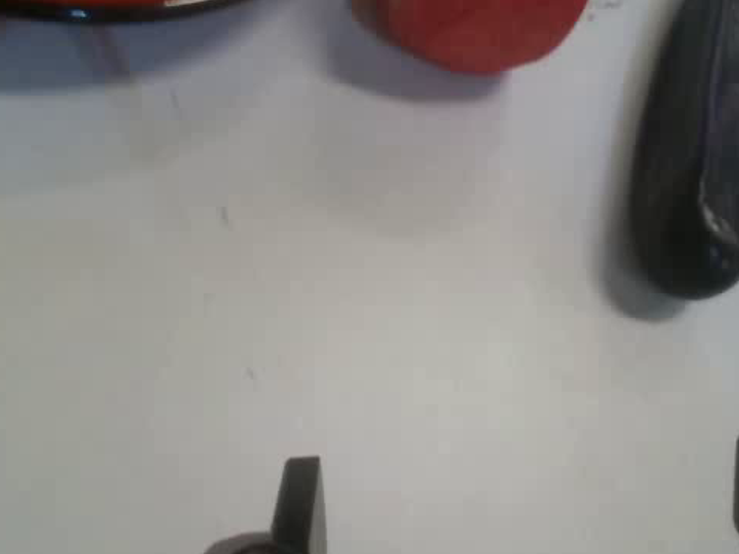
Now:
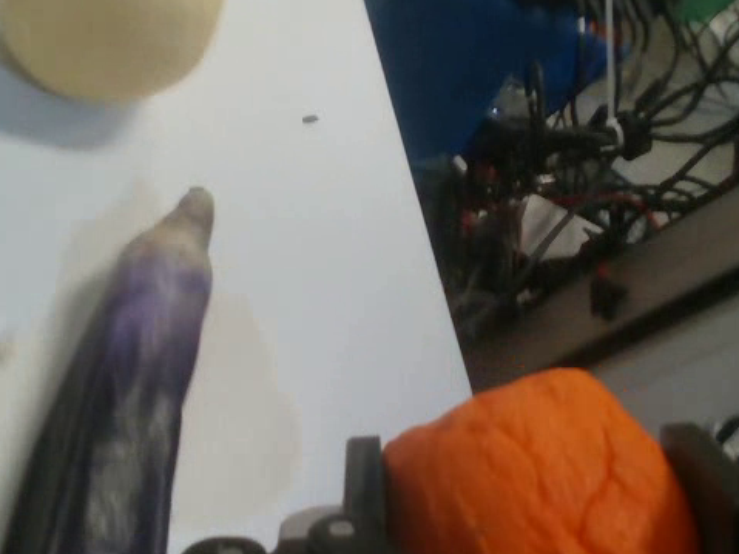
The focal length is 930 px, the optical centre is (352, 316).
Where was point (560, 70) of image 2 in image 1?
out of view
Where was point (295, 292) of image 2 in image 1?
out of view
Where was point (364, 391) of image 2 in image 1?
out of view
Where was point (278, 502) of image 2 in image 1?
out of view
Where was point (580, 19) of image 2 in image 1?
out of view
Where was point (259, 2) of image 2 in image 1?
out of view
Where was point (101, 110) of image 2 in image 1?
out of view
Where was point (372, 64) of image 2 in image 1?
out of view
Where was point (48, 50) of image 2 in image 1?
out of view
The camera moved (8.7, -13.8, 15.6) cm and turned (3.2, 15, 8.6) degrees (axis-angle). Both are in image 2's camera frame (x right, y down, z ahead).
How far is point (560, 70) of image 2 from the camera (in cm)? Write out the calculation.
In image 1: out of view, so can't triangulate
Depth by eye ≈ 103.8 cm
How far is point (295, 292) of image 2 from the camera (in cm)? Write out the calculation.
In image 1: out of view, so can't triangulate
Depth by eye ≈ 32.6 cm
